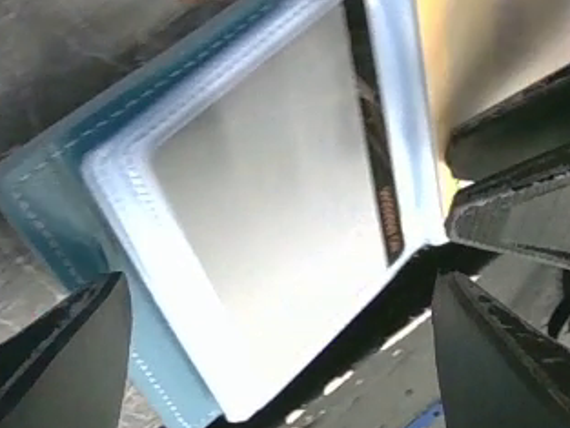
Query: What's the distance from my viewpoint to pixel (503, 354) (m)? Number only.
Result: 0.103
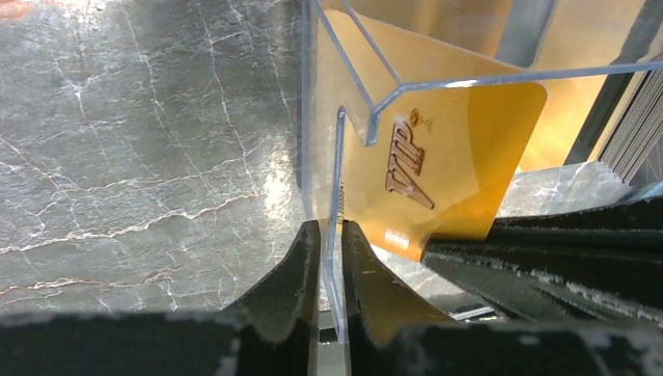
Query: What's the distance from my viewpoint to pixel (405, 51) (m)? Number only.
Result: 0.120
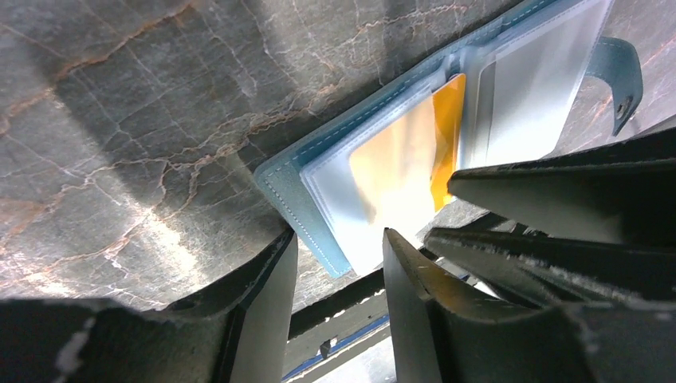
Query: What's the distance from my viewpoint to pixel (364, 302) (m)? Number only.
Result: 0.249
